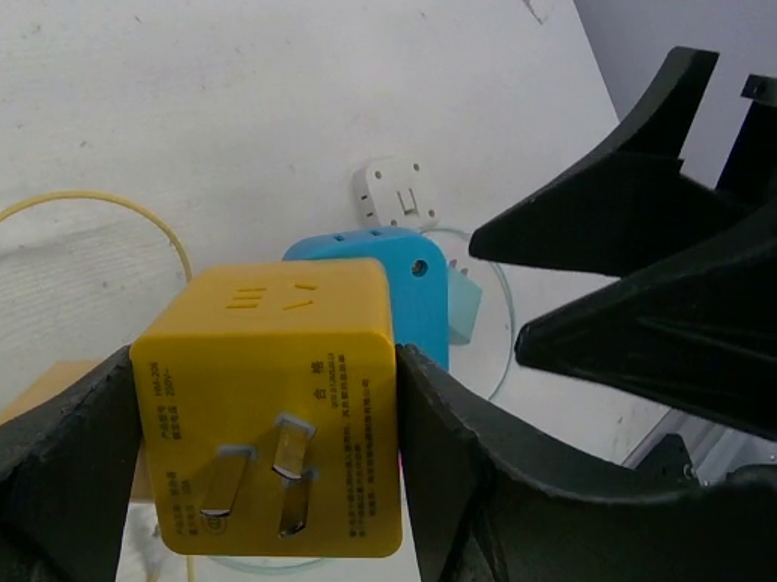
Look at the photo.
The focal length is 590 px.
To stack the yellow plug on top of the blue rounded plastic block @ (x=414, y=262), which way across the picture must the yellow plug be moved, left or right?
Right.
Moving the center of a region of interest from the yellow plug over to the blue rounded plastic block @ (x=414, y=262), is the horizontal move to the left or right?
Right.
